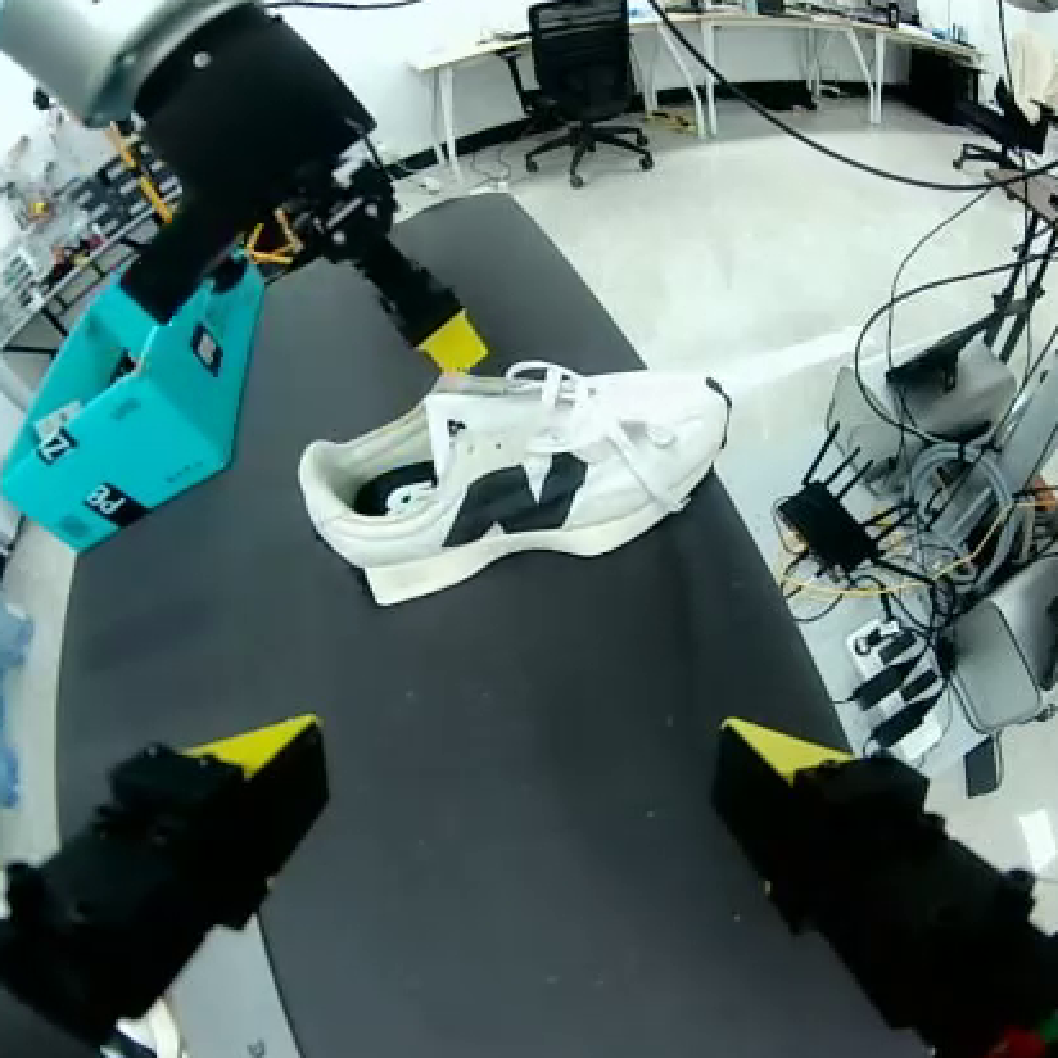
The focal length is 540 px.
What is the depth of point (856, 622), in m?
0.854
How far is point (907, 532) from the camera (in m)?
0.869
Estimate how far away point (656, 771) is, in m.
0.286
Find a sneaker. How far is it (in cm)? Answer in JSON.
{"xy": [527, 460], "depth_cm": 32.0}
